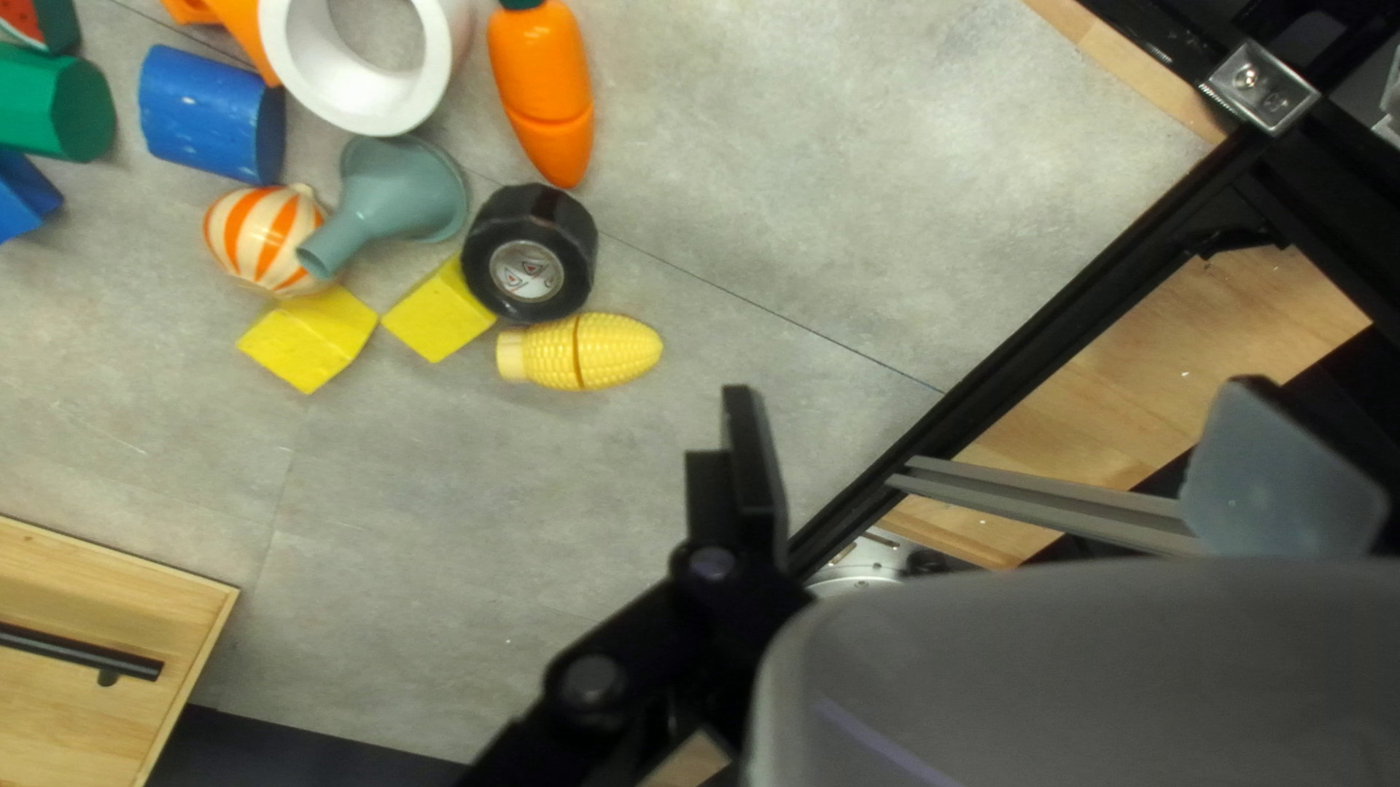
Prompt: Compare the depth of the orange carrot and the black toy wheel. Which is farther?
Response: the black toy wheel

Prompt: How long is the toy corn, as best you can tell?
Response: roughly 8.0 cm

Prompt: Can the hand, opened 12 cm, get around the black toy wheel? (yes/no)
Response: yes

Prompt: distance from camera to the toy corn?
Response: roughly 36.7 cm

